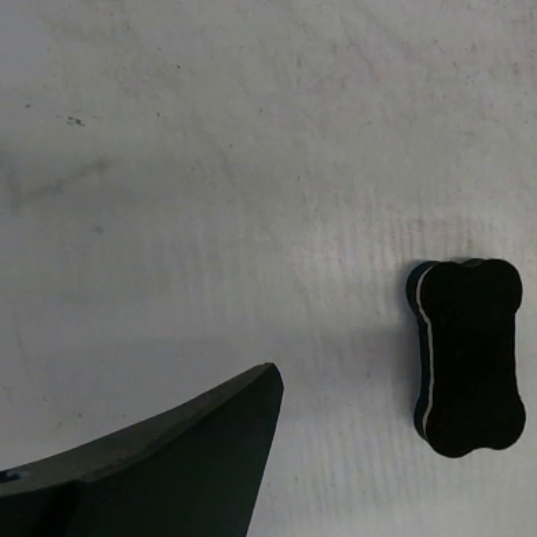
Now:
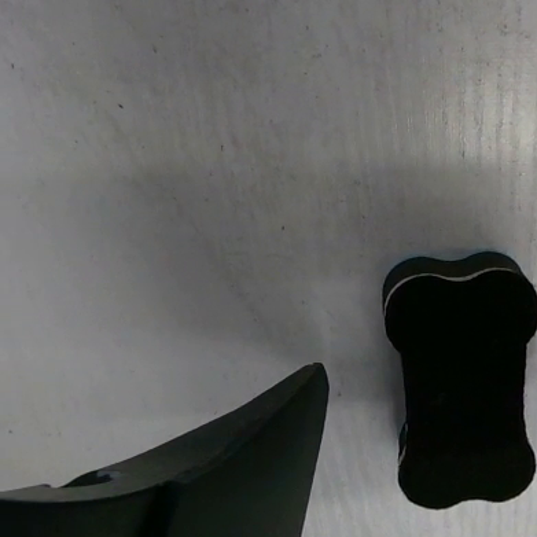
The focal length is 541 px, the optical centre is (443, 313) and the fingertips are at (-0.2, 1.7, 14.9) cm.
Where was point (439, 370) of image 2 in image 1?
[458, 333]
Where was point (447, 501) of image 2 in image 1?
[460, 451]
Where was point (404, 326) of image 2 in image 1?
[433, 300]
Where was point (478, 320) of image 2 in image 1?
[483, 295]
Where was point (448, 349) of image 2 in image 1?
[463, 317]
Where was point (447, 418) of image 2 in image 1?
[462, 373]
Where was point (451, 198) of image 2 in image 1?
[451, 220]
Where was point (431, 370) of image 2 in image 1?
[452, 333]
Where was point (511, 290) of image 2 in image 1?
[504, 274]
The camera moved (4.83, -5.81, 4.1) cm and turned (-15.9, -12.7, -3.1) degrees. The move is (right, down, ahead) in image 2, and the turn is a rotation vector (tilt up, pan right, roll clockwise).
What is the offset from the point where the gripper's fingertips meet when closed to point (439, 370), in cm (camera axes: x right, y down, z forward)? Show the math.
In image 1: (458, 333)
Lens distortion: small
With the camera's turn undone = (458, 333) rotated by (15.9, 12.7, 3.1) degrees = (587, 182)
Shift in y = 182 − 370 = -188 px
Pixels from centre = 182 − 313 = -131 px
Depth = (focal length × move down − pixels from centre × move ahead) / shift = (541 × (-5.81) − (-131) × 4.1) / (-188) = (-3143.21 − (-537.1)) / (-188) = -2606.11 / (-188) = 13.9 cm
Right of the camera = (x − centre x) × depth / focal length = (439 − 443) × 13.9 / 541 = -0.1 cm
Down from the camera = (y − centre y) × depth / focal length = (370 − 313) × 13.9 / 541 = 1.5 cm
From the fingertips = (right, down, depth) − fingertips = (-0.1, 1.5, 13.9) − (-0.2, 1.7, 14.9) = (0.1, -0.2, -1.0) cm
Between the fingers? maybe
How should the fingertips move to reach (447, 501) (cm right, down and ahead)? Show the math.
In image 1: (460, 451)
Lens distortion: small
With the camera's turn undone = (460, 451) rotated by (15.9, 12.7, 3.1) degrees = (578, 303)
Shift in y = 303 − 501 = -198 px
Pixels from centre = 303 − 313 = -10 px
Depth = (focal length × move down − pixels from centre × move ahead) / shift = (541 × (-5.81) − (-10) × 4.1) / (-198) = (-3143.21 − (-41)) / (-198) = -3102.21 / (-198) = 15.7 cm
Right of the camera = (x − centre x) × depth / focal length = (447 − 443) × 15.7 / 541 = 0.1 cm
Down from the camera = (y − centre y) × depth / focal length = (501 − 313) × 15.7 / 541 = 5.5 cm
From the fingertips = (right, down, depth) − fingertips = (0.1, 5.5, 15.7) − (-0.2, 1.7, 14.9) = (0.3, 3.8, 0.8) cm
Between the fingers? no
